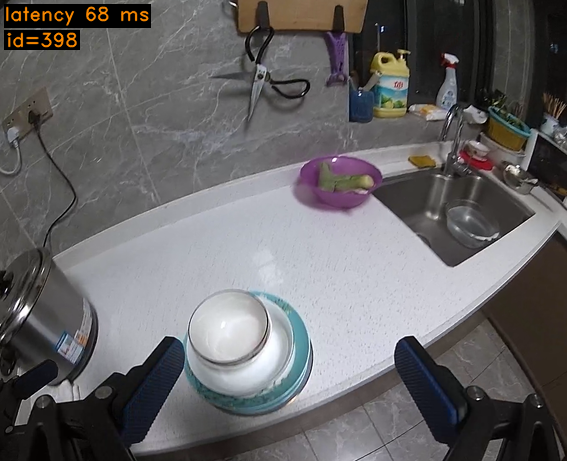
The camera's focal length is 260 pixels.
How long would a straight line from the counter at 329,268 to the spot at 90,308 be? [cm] 53.6 cm
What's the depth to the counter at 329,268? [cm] 51.0 cm
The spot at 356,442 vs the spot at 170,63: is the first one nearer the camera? nope
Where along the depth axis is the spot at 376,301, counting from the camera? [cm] 44.1 cm
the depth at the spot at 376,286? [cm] 46.7 cm
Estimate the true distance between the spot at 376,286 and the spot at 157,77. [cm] 65.7 cm
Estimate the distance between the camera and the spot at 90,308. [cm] 43.3 cm
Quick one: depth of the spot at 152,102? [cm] 49.5 cm
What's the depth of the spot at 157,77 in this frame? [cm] 46.3 cm
